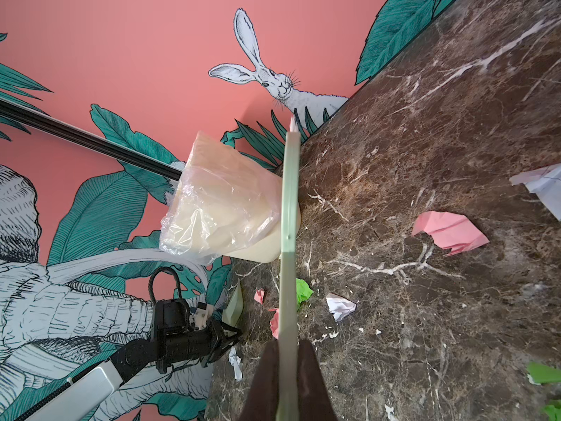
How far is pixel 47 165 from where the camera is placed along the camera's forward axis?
2.447ft

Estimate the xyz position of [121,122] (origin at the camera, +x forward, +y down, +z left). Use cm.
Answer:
(76.4, -25.6, 50.0)

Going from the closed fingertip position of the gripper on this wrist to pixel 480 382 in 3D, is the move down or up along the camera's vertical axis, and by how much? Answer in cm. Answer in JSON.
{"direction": "down", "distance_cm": 9.6}

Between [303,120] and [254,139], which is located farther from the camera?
[254,139]

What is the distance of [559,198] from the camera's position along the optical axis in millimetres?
194

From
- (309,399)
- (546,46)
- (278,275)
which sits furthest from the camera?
(278,275)

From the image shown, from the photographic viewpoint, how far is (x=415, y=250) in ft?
0.992

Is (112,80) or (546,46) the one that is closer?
(546,46)

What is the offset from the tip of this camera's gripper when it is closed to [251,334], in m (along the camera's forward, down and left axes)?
(0.514, 0.249, 0.075)

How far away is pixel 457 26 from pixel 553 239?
1.041 ft

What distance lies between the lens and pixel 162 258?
83.3 centimetres

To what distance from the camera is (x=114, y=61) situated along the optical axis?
596mm

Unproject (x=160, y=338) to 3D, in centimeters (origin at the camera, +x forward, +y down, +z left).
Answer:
(49.8, 25.5, 25.5)

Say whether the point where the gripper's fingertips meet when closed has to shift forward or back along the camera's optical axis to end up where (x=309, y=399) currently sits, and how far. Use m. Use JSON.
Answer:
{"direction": "back", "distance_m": 0.029}

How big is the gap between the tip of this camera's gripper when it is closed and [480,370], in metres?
0.238

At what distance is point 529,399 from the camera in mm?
182

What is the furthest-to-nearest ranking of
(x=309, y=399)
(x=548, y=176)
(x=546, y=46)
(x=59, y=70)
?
1. (x=59, y=70)
2. (x=546, y=46)
3. (x=548, y=176)
4. (x=309, y=399)

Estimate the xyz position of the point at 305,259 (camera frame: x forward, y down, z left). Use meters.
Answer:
(0.502, 0.099, -0.054)

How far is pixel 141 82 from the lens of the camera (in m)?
0.636

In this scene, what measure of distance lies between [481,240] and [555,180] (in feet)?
0.235

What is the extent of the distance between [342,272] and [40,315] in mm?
798

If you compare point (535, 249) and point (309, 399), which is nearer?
point (309, 399)

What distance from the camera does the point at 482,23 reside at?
32.0 cm

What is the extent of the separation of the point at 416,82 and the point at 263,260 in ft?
1.539

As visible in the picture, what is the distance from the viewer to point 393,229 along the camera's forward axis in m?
0.339

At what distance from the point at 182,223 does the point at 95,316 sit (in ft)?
1.683

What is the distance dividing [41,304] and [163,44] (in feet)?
2.311
